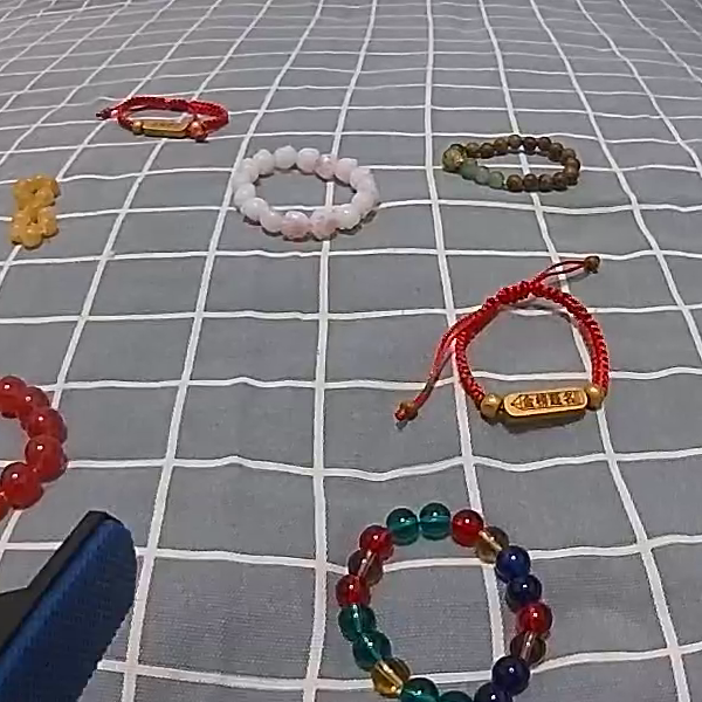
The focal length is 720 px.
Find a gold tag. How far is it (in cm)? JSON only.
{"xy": [548, 401], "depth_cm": 23.9}
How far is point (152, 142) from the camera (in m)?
0.38
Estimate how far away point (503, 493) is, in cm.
22.0
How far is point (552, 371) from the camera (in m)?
0.26
